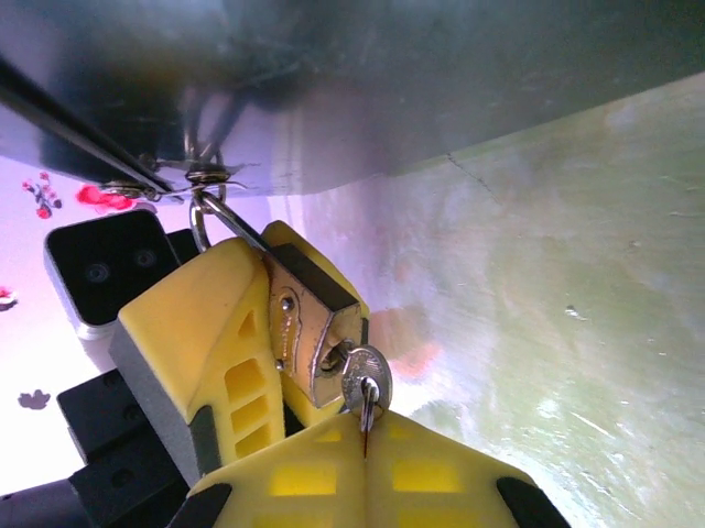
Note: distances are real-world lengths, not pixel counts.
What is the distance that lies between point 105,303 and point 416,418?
167 mm

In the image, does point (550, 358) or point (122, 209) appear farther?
point (122, 209)

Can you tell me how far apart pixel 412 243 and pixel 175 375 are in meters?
0.122

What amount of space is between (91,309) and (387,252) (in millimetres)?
134

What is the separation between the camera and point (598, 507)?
0.376ft

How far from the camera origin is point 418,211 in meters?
0.179

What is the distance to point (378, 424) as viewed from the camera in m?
0.083

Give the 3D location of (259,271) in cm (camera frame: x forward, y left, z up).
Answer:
(9.5, 2.1, -0.1)

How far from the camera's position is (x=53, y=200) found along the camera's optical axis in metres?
0.655

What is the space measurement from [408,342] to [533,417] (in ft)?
0.315

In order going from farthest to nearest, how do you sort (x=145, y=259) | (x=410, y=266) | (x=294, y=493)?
(x=410, y=266), (x=145, y=259), (x=294, y=493)

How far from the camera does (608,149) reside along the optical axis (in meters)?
0.088

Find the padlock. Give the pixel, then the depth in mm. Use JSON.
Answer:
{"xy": [314, 331], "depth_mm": 90}

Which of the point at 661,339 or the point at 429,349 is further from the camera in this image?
the point at 429,349

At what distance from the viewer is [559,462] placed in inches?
4.98

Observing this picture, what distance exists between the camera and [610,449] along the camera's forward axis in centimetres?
10.6

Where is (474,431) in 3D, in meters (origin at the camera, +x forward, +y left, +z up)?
(0.176, -0.049, -0.069)

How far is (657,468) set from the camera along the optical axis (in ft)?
0.309

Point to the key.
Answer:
[366, 387]
